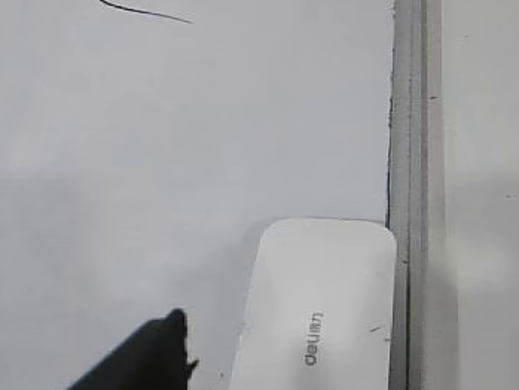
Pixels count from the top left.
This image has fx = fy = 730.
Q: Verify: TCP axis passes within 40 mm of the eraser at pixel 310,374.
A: No.
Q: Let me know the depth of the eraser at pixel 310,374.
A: The camera is 287 mm from the eraser at pixel 310,374.
